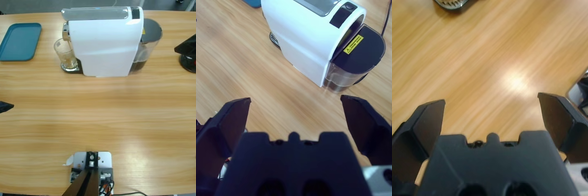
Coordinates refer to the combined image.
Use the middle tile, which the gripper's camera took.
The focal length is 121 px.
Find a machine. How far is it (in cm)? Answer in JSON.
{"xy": [310, 36], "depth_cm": 22.5}
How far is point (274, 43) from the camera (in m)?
0.436
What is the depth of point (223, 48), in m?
0.475
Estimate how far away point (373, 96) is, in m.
0.371
